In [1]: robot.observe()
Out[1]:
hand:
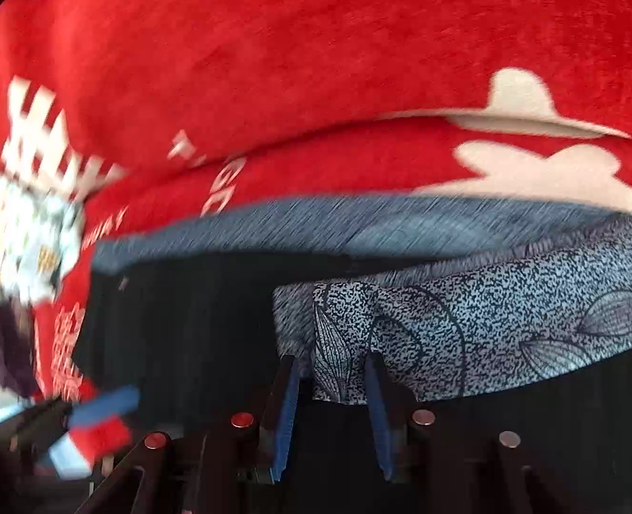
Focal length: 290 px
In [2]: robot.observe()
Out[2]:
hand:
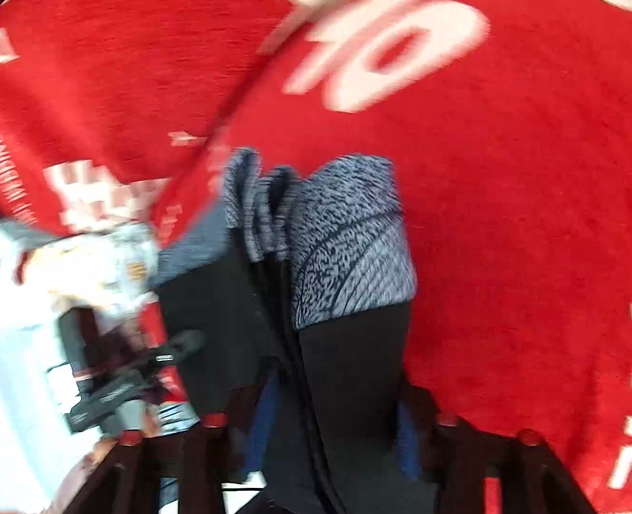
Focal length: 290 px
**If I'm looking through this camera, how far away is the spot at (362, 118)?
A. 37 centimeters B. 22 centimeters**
B.

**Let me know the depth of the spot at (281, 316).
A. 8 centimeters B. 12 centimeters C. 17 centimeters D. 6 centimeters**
B.

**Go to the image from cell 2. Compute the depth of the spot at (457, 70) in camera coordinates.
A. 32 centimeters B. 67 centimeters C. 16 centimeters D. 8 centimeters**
C.

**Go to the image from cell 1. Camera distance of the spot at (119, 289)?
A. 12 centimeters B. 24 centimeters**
B.

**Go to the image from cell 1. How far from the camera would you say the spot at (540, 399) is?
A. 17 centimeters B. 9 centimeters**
B.

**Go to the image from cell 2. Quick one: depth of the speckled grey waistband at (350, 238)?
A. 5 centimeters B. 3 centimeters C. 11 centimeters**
C.

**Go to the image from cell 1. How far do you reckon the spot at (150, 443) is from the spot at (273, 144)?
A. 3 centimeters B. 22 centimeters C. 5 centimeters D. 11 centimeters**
B.

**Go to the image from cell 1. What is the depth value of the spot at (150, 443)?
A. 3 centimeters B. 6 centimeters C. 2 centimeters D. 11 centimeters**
B.

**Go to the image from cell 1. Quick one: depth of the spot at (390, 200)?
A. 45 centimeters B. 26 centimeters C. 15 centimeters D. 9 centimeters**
C.

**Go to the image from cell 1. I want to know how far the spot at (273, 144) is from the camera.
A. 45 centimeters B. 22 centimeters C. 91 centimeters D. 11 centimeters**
B.

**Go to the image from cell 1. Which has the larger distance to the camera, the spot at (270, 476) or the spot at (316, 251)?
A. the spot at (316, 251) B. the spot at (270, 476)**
A.

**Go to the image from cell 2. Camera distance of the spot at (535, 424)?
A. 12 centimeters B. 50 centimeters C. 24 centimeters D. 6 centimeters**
A.

